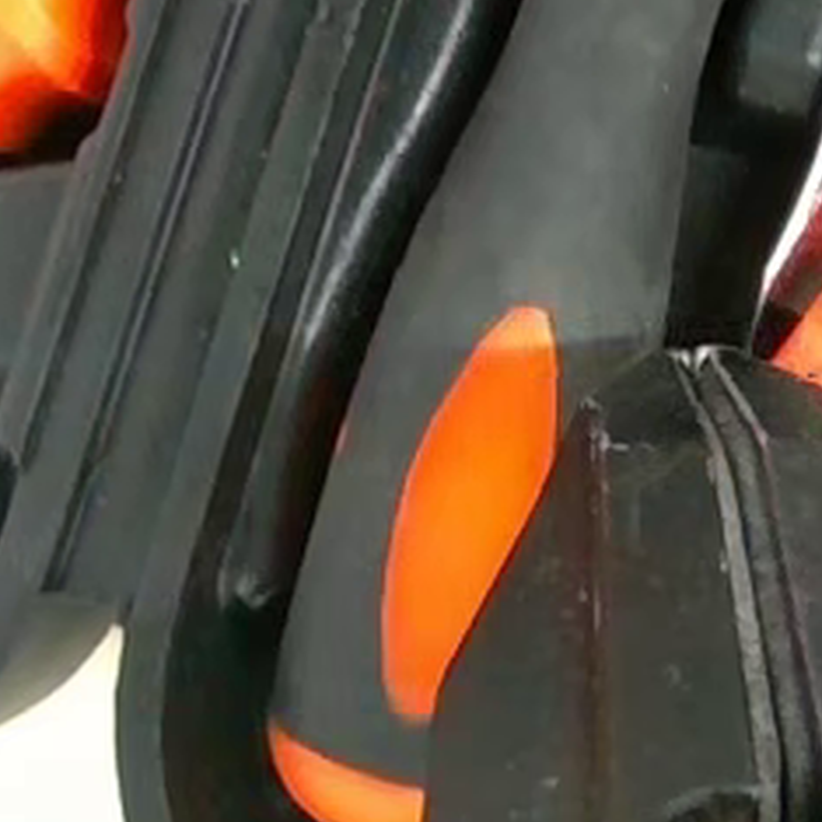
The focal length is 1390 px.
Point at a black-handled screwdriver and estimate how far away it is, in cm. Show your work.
Location: (533, 278)
Opposite edges: (467, 126), (678, 199)
Size in pixels = sqrt((678 - 467)^2 + (199 - 126)^2) = 223 px
Real size: about 1.8 cm
Depth = focal length * real size / size in pixels = 1390 * 1.8 / 223 = 11.2 cm
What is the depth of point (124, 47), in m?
0.12
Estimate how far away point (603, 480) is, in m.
0.08
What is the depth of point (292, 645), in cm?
11.1
